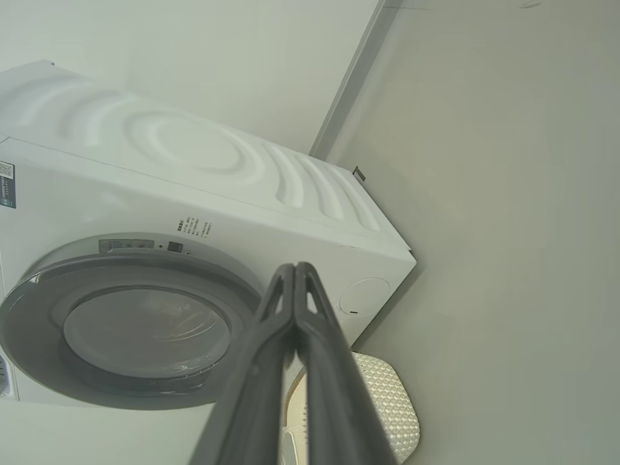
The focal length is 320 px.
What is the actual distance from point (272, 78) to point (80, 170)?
722 millimetres

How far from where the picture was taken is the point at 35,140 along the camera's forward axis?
1.237ft

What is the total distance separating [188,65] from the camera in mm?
880

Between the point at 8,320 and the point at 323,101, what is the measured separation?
928 millimetres

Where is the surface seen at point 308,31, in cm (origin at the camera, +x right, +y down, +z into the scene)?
(-0.4, -57.0, 90.4)

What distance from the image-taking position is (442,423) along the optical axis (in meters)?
0.50

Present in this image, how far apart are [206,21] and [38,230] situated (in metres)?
0.73

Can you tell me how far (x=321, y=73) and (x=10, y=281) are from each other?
2.944ft

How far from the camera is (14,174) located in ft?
1.19

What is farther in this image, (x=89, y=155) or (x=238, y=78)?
(x=238, y=78)

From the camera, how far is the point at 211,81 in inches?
35.87

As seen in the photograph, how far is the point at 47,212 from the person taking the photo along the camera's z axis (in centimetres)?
38.8

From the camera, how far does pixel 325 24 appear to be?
0.90 meters

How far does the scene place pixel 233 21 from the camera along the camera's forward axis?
861mm

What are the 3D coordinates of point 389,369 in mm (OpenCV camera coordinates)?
(138, 237, 562)

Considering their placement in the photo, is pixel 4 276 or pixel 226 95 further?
pixel 226 95

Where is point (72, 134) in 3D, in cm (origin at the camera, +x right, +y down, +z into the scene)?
(-31.8, -13.2, 41.3)

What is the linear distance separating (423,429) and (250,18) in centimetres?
101.9

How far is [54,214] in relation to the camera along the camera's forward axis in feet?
1.27

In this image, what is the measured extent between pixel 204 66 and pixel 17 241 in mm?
690

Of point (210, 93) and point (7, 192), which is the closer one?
point (7, 192)
